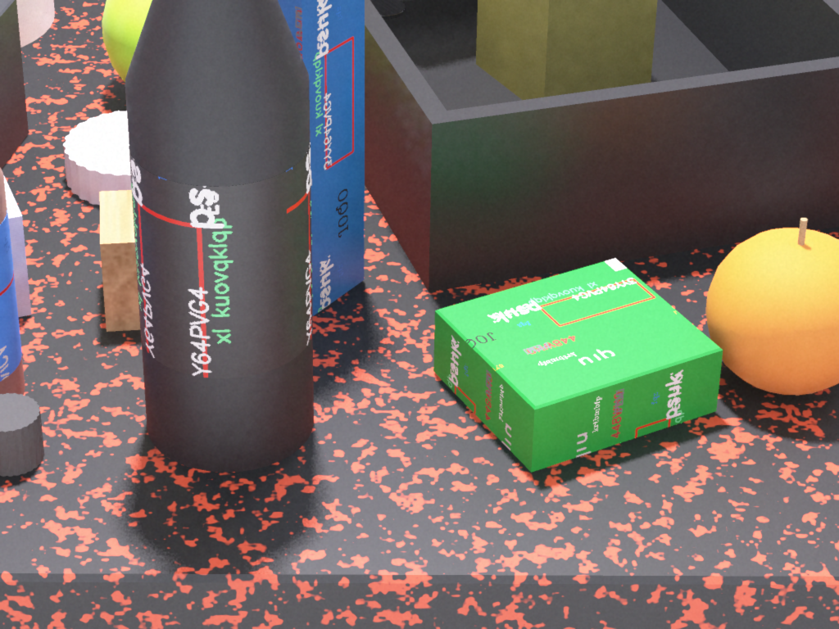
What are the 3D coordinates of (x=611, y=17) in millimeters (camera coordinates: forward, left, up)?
(987, -85, 132)

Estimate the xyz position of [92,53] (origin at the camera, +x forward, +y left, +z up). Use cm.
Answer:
(104.7, 15.4, 12.3)

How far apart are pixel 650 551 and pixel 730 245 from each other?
0.204 metres

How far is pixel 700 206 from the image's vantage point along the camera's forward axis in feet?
2.941

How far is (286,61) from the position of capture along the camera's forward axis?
28.02 inches

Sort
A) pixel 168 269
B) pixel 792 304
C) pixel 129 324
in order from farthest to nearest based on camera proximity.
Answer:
pixel 129 324 > pixel 792 304 > pixel 168 269

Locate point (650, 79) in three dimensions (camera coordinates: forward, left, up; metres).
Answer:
(1.018, -0.106, 0.108)

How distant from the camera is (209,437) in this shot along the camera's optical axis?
0.770 metres

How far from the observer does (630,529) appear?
0.754m

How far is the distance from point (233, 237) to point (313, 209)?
0.112 metres

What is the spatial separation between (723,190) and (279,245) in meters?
0.233

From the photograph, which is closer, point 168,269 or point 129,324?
point 168,269

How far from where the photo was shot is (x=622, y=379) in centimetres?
77.9

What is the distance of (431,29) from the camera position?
3.504 feet

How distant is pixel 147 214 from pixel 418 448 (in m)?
0.134

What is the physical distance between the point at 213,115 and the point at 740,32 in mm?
385

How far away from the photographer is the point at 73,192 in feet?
3.075

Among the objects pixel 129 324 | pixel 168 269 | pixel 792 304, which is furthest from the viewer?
pixel 129 324

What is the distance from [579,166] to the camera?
86.8cm

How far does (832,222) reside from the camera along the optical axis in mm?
922

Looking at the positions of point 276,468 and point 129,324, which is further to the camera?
point 129,324

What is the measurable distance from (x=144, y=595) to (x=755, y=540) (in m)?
0.205
